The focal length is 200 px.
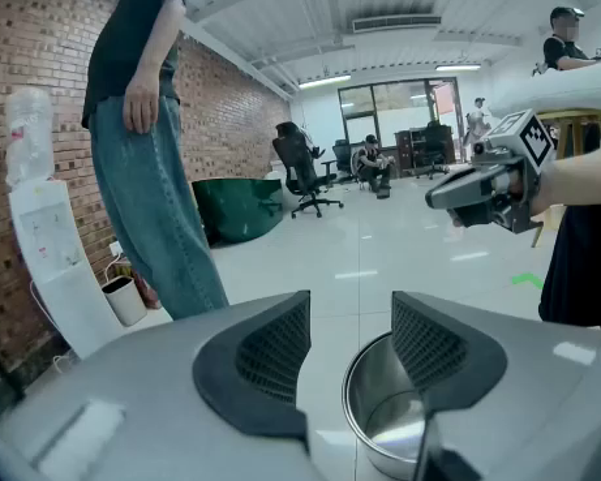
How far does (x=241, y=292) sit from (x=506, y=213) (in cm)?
123.5

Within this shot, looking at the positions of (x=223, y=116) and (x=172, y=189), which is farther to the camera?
(x=223, y=116)

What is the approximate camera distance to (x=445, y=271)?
845mm

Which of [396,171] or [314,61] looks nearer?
[314,61]

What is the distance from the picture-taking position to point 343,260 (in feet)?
4.141

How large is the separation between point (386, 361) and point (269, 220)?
193.4 cm

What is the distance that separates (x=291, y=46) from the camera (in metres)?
2.261

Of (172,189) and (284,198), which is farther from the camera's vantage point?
(284,198)

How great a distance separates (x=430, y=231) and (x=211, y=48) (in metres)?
3.267

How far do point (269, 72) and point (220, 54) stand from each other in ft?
4.195

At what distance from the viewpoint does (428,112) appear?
3.181 metres

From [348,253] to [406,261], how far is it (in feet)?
1.296

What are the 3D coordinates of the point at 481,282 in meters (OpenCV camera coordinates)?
(0.808, 0.239, 0.679)

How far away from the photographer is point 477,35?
1283 mm

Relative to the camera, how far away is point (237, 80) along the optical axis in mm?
2383

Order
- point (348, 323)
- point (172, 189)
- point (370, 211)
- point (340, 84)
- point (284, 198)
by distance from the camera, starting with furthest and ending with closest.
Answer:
point (340, 84) → point (284, 198) → point (370, 211) → point (348, 323) → point (172, 189)

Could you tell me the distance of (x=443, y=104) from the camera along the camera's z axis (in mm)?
2968

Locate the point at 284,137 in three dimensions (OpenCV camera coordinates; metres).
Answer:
(-0.204, -1.082, 1.940)

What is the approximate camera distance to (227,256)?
176.2 centimetres

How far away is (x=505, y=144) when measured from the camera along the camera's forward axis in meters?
0.139

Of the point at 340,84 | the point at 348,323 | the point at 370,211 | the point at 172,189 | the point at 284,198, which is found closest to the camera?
the point at 172,189

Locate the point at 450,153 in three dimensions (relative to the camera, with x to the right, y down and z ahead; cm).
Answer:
(285.6, -161.9, 282.0)

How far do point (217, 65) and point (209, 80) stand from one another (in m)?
0.319
